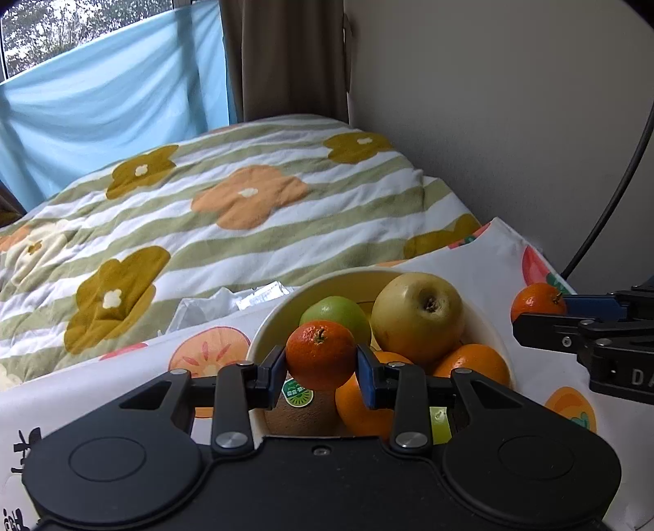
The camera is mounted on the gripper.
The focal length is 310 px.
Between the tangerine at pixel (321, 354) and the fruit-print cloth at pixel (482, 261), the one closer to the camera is the tangerine.
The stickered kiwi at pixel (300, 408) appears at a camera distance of 17 cm.
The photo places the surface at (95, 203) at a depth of 76 cm.
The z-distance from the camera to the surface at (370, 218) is 64 cm.
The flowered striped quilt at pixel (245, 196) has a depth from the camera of 71 cm.
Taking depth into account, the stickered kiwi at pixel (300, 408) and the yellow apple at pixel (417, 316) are 10 cm apart.
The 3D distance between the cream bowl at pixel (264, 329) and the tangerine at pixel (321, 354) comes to 10 cm.
